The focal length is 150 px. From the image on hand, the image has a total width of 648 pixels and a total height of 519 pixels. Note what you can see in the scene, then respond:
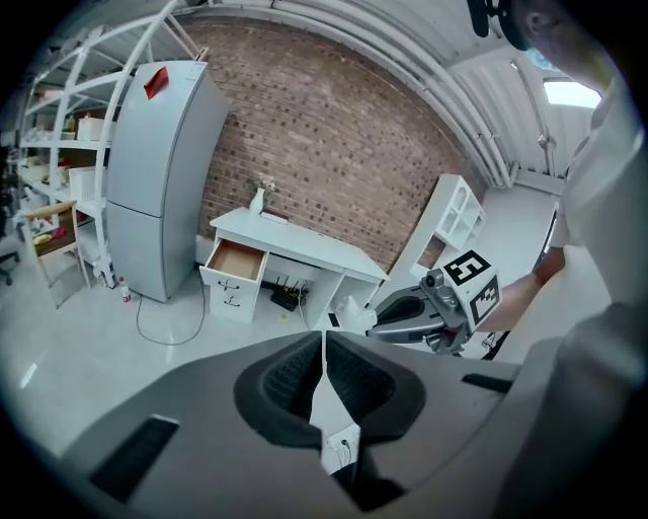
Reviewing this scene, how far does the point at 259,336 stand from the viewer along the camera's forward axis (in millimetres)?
1171

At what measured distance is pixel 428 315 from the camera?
18.2 centimetres

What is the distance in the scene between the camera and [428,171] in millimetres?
1630

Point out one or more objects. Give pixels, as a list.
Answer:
- grey fridge [160,172]

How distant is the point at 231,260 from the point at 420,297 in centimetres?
110.5

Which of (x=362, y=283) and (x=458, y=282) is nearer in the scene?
(x=458, y=282)

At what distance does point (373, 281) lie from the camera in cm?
127.1

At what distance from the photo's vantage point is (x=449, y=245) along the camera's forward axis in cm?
210.0

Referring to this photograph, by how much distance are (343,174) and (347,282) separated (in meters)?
1.146

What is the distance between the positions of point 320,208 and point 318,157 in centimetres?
51.0

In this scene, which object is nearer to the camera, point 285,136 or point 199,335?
point 199,335

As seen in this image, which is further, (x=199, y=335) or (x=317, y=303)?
(x=317, y=303)

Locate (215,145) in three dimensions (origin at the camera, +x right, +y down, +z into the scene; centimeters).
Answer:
(-96.2, -97.3, 99.1)

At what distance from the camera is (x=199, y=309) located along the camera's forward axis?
1079mm

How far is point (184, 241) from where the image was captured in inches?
42.64

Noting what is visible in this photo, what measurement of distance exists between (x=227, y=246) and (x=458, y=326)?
1.251 metres

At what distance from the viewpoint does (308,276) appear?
5.672 feet

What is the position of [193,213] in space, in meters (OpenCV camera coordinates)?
(-1.187, -0.391, 1.109)
